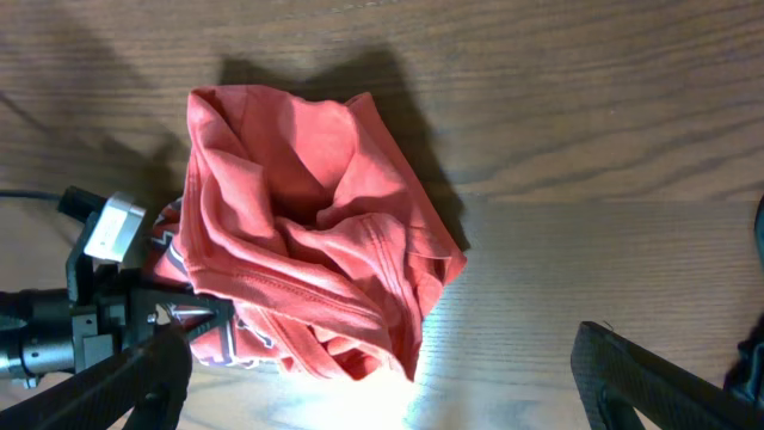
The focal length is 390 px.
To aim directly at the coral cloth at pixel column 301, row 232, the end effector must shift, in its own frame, down.
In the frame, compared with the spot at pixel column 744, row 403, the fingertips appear higher.
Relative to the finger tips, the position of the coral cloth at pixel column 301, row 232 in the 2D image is higher.
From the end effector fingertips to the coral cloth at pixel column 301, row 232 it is 166 millimeters.
